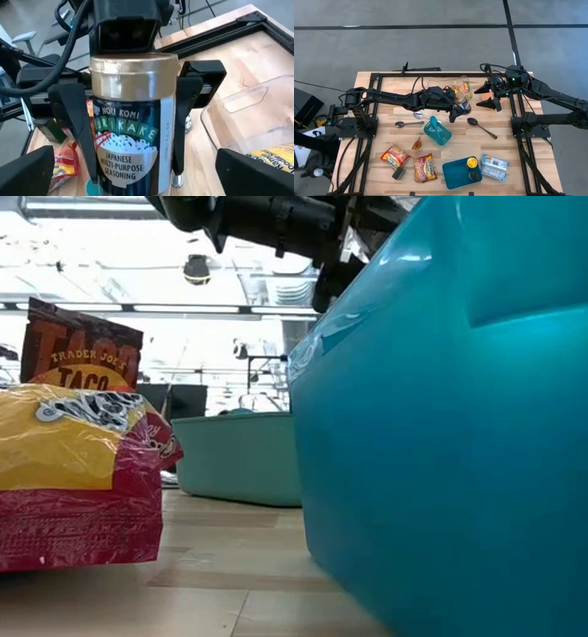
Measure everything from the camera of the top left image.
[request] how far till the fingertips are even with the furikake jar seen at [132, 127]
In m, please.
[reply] 0.037 m
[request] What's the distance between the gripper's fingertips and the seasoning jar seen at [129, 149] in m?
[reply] 0.039 m
